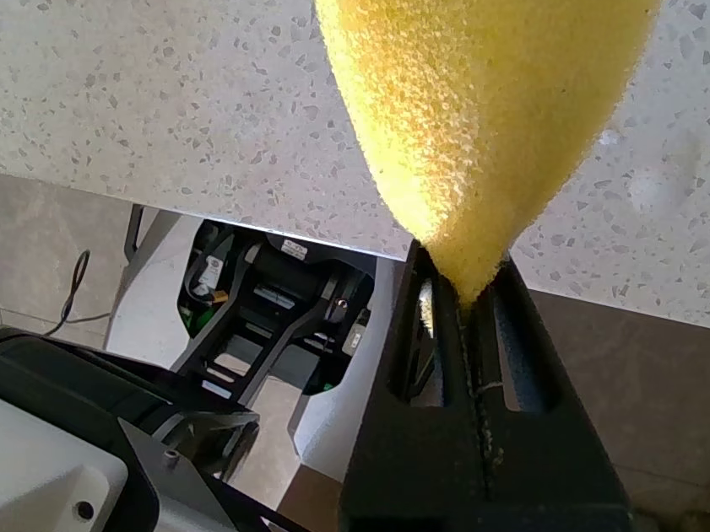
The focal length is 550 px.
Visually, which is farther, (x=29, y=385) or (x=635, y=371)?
(x=635, y=371)

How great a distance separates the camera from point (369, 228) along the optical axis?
0.21 metres

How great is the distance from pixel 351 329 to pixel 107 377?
584 mm

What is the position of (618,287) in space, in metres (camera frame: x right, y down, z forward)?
(0.097, 0.008, 0.192)

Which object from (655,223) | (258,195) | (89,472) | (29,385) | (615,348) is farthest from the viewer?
(615,348)

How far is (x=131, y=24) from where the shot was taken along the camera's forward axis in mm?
202

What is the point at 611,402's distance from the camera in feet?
3.51

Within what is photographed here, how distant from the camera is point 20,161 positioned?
0.24 m

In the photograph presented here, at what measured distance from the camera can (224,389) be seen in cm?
82.7

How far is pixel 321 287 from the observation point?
954 millimetres

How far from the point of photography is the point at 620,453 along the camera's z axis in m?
1.10

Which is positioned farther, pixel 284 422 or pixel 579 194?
pixel 284 422

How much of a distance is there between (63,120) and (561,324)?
39.32 inches

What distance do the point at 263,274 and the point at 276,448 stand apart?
0.43m

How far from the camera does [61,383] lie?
1.307 feet

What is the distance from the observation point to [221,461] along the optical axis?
2.253ft

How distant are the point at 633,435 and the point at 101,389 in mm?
1040

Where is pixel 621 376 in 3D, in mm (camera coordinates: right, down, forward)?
(539, 224, 1050)

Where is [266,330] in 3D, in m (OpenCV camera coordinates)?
(-0.145, 0.108, 0.923)

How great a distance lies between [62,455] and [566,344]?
96.1 cm

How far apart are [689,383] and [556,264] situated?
3.408 ft

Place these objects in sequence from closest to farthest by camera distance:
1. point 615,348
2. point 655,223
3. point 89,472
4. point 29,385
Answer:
point 655,223 < point 89,472 < point 29,385 < point 615,348

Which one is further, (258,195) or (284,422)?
(284,422)
